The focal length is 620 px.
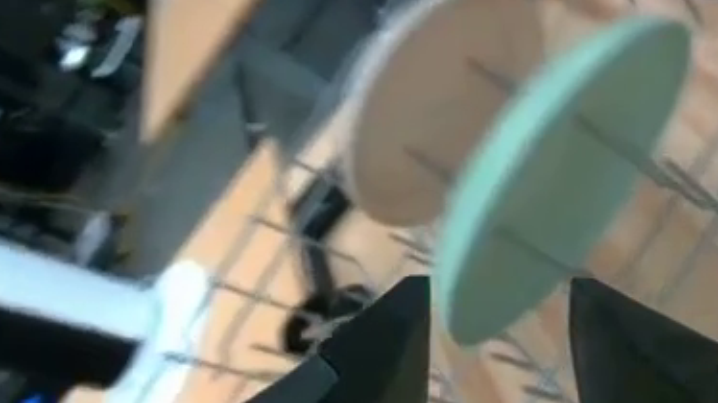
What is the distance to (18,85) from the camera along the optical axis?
4678 millimetres

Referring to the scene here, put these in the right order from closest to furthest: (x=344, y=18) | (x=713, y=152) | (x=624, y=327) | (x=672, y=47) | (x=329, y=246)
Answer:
(x=624, y=327)
(x=672, y=47)
(x=713, y=152)
(x=329, y=246)
(x=344, y=18)

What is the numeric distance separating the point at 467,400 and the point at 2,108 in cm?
494.3

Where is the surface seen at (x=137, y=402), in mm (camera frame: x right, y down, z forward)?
(-329, 303, 991)

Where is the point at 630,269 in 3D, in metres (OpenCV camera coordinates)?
(0.187, 0.047, 0.407)

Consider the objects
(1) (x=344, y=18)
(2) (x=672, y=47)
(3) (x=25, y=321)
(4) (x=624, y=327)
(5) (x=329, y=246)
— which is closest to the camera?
(4) (x=624, y=327)

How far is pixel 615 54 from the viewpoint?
0.24m

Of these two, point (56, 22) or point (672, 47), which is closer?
point (672, 47)

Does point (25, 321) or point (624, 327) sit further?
point (25, 321)

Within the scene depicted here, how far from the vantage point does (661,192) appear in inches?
16.24

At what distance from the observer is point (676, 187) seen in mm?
402

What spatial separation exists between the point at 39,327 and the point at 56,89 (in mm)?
4278

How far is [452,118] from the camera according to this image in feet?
1.44

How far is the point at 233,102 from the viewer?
3702mm

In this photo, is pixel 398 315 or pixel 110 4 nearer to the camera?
pixel 398 315

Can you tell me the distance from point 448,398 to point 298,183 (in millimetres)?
456

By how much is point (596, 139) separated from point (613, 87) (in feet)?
0.09

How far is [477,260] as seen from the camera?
0.26m

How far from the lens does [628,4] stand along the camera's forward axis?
0.51 m

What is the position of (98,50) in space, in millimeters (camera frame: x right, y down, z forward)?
(-1497, -882, 3854)

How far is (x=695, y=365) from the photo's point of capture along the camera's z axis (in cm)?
6.6

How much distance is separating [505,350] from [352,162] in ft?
0.62

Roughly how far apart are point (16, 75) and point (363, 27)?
3.04 m
